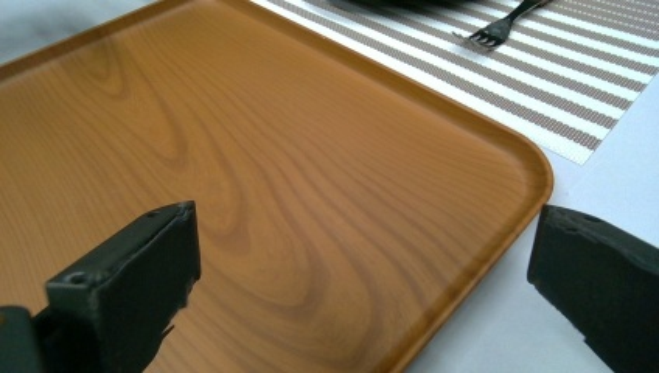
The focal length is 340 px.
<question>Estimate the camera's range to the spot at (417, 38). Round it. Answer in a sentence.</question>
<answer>The spot at (417, 38) has a depth from the camera of 28 centimetres.</answer>
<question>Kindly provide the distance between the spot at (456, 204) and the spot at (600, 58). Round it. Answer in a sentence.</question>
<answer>The real-world distance between the spot at (456, 204) and the spot at (600, 58) is approximately 18 centimetres.</answer>
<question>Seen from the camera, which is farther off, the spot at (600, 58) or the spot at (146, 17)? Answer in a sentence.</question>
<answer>From the camera's viewpoint, the farther of the spot at (600, 58) and the spot at (146, 17) is the spot at (146, 17).</answer>
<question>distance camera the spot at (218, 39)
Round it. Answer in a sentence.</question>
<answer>In camera coordinates, the spot at (218, 39) has a depth of 30 centimetres.</answer>
